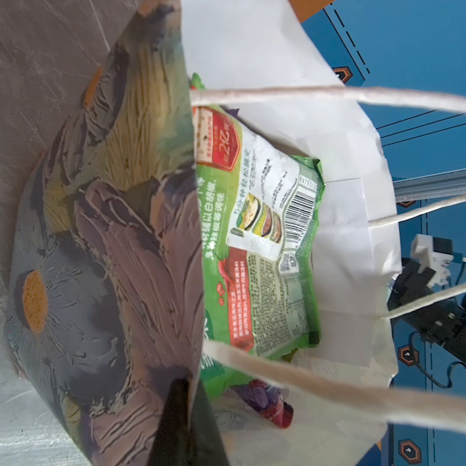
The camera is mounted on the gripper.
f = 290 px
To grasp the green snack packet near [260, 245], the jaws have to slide right.
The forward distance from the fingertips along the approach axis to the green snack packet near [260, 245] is 0.09 m.
